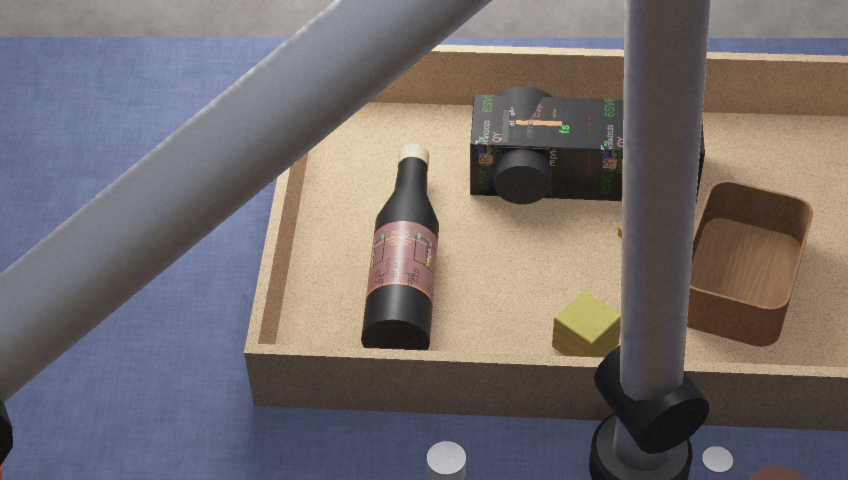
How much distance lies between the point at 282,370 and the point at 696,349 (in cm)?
36.7

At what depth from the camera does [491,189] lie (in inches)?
54.28

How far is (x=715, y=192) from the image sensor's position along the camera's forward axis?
1.326m

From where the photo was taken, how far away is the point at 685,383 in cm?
107.0

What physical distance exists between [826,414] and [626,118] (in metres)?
0.446

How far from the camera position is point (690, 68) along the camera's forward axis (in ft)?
2.642

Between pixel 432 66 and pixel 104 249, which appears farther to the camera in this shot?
pixel 432 66

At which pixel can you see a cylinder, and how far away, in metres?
(446,462), 1.158 metres

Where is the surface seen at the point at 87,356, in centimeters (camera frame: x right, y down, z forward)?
(-30.1, 10.4, 126.7)

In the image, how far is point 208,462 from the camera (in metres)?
1.189

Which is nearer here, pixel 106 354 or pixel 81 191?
pixel 106 354

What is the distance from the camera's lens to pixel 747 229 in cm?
134.6

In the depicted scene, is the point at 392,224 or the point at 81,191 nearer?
the point at 392,224

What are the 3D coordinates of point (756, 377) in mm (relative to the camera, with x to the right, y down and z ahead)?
(270, 112, 1150)

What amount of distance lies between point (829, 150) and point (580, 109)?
0.866 feet

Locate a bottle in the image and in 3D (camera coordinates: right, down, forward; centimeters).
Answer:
(403, 261), at (-1.8, 1.9, 125.2)

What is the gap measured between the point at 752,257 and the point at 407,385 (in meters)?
0.363

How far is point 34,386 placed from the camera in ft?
4.087

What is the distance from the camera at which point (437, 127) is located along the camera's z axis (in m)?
1.454
